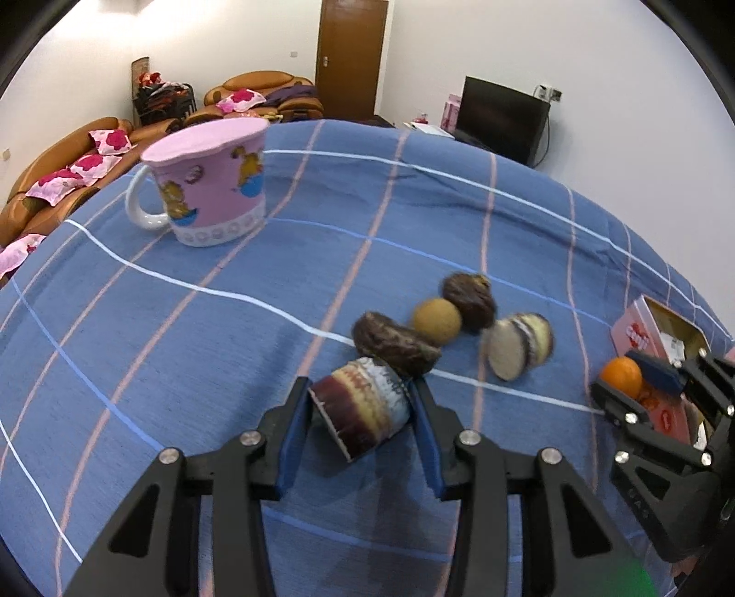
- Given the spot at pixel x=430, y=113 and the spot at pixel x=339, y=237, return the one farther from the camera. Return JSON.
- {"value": "spot at pixel x=430, y=113"}
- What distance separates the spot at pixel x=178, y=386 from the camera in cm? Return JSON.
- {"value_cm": 11.6}
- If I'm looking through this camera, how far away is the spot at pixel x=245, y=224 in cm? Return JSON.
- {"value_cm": 19.9}
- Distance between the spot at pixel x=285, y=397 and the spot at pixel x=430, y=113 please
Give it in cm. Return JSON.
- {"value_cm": 296.9}
